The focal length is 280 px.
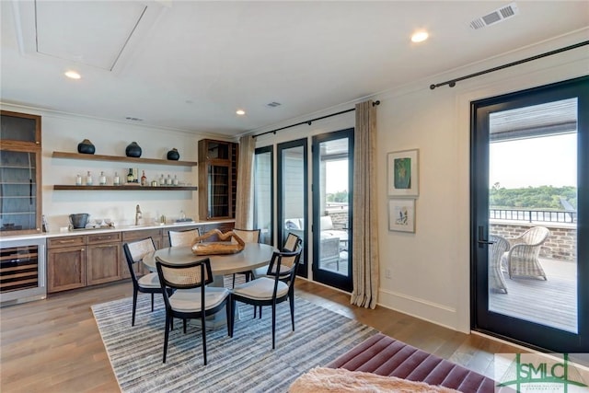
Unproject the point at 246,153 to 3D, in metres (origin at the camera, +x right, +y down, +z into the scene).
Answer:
(-0.98, -0.88, 5.63)

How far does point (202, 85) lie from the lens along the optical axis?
3.27 m

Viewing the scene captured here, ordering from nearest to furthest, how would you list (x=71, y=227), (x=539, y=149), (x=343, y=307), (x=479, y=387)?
(x=479, y=387) → (x=539, y=149) → (x=343, y=307) → (x=71, y=227)

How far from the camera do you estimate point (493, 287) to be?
9.09 feet

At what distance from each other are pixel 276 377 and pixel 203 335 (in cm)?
69

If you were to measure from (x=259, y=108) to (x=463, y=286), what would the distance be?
346 centimetres

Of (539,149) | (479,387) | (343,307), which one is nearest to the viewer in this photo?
(479,387)

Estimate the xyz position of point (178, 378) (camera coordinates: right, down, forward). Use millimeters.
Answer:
(-916, 1434, 2189)

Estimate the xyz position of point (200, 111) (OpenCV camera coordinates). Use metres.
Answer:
(-1.48, -1.33, 4.36)

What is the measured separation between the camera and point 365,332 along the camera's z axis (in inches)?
114

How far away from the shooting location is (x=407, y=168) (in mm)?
3312

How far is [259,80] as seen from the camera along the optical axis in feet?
10.3

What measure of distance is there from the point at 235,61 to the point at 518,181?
294cm

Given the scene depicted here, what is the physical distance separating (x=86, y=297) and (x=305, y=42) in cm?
430

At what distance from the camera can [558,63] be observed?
235 cm

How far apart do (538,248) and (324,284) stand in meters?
2.68

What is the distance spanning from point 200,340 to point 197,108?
10.3 feet

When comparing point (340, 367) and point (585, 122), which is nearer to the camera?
point (340, 367)

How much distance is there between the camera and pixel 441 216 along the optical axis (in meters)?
3.07

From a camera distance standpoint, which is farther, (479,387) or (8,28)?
(8,28)

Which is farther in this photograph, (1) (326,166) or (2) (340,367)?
(1) (326,166)

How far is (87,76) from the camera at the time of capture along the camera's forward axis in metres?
3.00

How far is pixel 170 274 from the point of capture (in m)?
2.33
